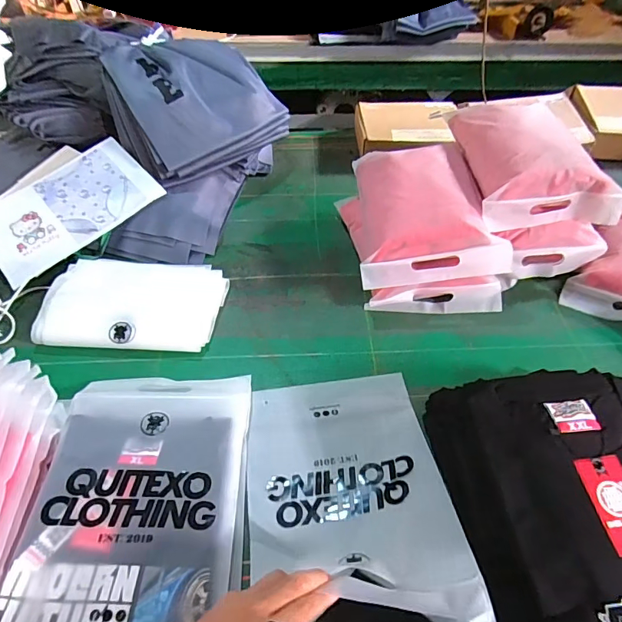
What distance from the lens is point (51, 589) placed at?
0.466 metres

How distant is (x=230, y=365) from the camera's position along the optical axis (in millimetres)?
704

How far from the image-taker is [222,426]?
60.6cm

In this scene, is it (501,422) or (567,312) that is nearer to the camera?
(501,422)

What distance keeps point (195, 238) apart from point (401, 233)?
1.357 ft

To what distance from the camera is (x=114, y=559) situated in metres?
0.483

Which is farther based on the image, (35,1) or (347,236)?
(35,1)

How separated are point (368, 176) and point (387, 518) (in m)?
0.599

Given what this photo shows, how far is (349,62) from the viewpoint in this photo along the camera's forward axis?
1861 mm

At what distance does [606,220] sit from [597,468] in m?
0.518

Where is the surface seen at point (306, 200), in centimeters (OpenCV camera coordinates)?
(-1.2, -26.6, 104.3)

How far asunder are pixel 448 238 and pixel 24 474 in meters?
0.679

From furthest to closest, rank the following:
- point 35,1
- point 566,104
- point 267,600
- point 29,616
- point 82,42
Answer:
point 35,1, point 566,104, point 82,42, point 29,616, point 267,600

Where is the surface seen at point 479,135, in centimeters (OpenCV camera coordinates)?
(31.8, -33.1, 81.9)

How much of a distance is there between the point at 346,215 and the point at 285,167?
1.048 feet

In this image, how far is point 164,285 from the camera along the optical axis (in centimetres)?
78.1

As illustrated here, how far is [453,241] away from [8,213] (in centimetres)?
88.1

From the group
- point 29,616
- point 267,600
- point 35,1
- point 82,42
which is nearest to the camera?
point 267,600

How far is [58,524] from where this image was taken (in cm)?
50.1

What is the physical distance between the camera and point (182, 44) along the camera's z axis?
0.975 m

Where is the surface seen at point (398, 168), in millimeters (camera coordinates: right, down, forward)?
(162, -263, 803)

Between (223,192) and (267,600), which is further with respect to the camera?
(223,192)

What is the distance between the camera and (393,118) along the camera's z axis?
1.177 m
